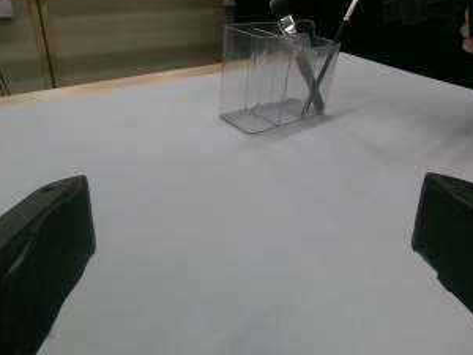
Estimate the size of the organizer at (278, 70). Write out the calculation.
Physical size ≈ 11.5 cm
Opposite edges: (279, 27), (279, 125)
Size in the image = 125 - 27 = 98 px
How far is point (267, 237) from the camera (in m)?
0.234
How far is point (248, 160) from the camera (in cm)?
31.8
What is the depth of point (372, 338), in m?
0.175
